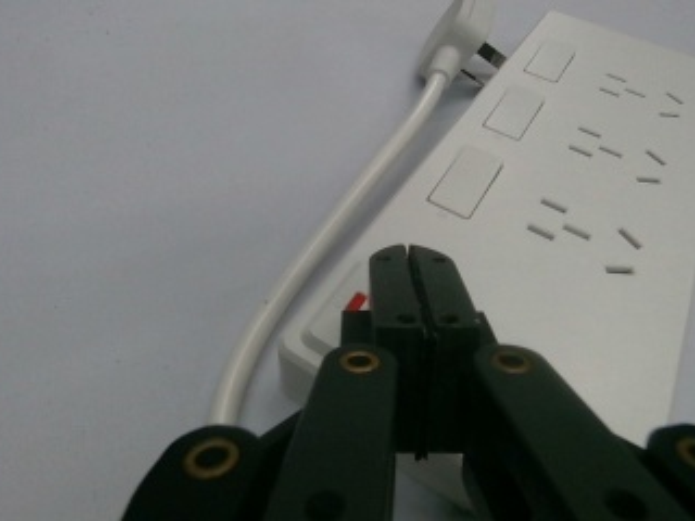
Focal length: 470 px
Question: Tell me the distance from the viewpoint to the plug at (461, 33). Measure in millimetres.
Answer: 193

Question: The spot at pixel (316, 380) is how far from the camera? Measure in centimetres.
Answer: 6.8

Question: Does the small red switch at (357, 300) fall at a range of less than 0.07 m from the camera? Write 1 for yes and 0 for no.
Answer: 0

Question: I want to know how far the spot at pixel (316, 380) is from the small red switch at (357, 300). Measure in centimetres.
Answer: 3.8

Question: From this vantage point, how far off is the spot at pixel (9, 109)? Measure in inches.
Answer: 7.5

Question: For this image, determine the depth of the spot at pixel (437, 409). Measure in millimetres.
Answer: 78

